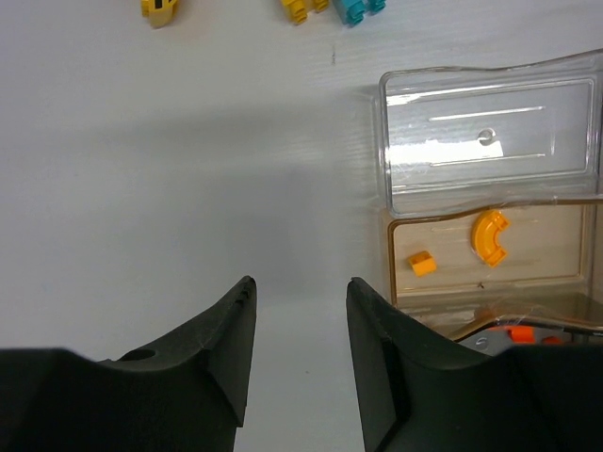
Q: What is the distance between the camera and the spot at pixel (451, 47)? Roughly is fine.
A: 25 centimeters
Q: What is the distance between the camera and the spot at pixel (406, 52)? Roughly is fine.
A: 25 centimeters
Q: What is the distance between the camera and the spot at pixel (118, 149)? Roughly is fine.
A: 28 centimeters
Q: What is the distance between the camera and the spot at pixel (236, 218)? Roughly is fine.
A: 28 centimeters
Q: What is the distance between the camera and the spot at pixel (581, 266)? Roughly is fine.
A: 27 centimeters
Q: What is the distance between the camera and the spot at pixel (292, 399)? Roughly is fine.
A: 32 centimeters
